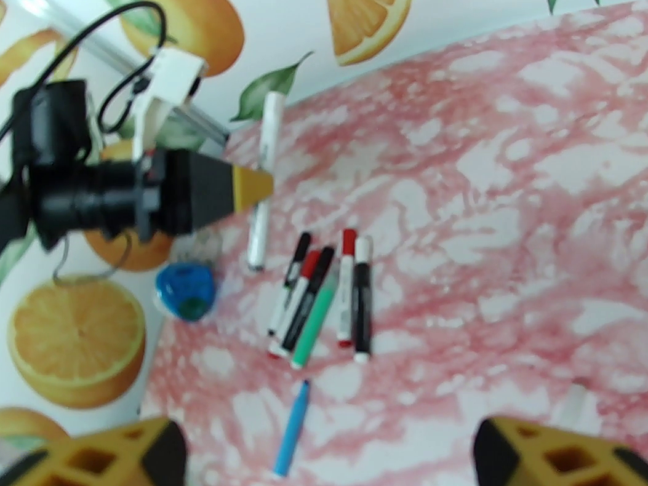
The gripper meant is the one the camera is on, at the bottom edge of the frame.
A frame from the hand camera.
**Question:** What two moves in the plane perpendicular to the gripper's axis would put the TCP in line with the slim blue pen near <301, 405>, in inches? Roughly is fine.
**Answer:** The gripper should go 1 in to the left and 10 in down.

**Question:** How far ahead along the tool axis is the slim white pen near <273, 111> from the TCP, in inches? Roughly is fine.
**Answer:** 10 in ahead.

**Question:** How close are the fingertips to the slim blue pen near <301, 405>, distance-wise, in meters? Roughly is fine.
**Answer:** I estimate 0.36 m.

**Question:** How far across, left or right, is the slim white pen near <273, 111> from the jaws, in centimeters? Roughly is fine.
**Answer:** About 5 cm to the left, I think.

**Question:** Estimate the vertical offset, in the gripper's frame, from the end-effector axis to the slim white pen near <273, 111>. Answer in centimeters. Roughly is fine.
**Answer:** It's 4 cm up in the gripper's frame.

